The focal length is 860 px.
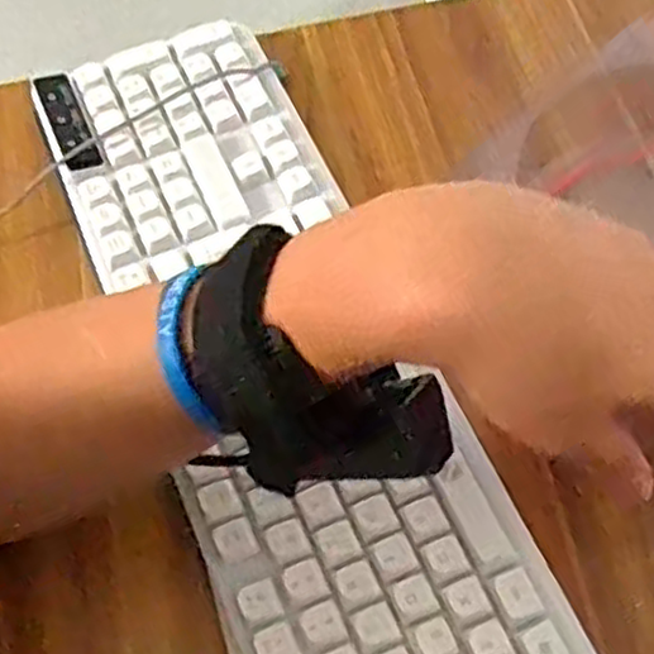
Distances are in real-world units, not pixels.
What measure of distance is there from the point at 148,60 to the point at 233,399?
291 mm

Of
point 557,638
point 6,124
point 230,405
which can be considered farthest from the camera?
point 6,124

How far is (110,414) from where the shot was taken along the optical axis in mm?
313

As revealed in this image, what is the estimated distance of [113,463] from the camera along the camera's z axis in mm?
327

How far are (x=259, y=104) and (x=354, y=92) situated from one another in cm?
6.0

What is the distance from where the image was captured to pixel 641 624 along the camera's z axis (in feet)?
1.126

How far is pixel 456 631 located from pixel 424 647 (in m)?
0.014

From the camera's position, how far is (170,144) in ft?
1.538

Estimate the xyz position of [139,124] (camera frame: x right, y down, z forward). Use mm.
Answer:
(-98, -105, 470)

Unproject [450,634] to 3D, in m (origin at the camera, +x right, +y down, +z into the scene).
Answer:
(0.049, 0.121, 0.327)

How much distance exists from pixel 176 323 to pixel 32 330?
2.65 inches

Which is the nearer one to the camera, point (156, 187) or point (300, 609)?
point (300, 609)

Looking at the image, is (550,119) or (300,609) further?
(550,119)

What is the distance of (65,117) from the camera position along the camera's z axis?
48.3 cm

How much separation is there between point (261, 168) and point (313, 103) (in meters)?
0.075

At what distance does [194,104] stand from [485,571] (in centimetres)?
28.9

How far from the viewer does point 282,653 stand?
32.7cm

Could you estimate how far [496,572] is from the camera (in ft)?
1.111

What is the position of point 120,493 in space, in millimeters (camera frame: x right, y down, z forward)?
(-80, 66, 334)

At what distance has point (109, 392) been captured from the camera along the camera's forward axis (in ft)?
1.007

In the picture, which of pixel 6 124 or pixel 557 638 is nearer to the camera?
pixel 557 638

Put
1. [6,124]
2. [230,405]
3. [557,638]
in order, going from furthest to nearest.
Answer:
1. [6,124]
2. [557,638]
3. [230,405]

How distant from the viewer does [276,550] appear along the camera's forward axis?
1.140 ft
